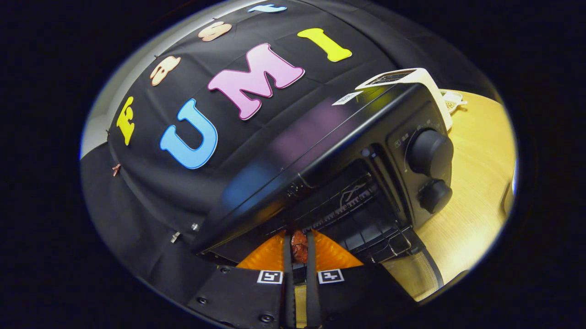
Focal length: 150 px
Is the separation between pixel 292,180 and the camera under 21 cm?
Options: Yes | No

Yes

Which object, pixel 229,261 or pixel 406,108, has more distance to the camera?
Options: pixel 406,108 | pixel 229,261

pixel 229,261

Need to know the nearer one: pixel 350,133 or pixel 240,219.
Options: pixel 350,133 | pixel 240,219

pixel 350,133

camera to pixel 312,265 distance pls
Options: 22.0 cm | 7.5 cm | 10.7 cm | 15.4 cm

7.5 cm

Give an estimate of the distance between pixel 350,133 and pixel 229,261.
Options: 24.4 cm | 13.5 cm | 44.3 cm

24.4 cm

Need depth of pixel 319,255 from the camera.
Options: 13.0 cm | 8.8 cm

8.8 cm

